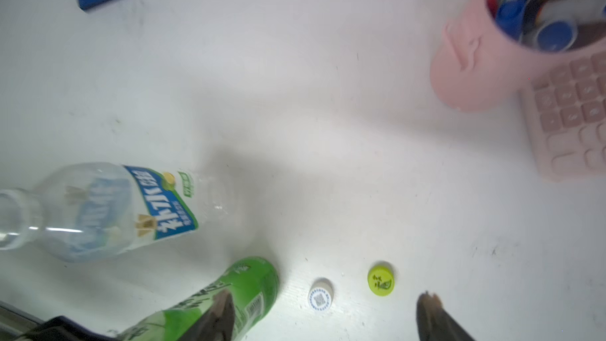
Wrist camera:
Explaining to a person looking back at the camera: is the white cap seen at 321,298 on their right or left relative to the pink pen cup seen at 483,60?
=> right
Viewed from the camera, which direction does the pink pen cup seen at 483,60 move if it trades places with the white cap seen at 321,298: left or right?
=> left
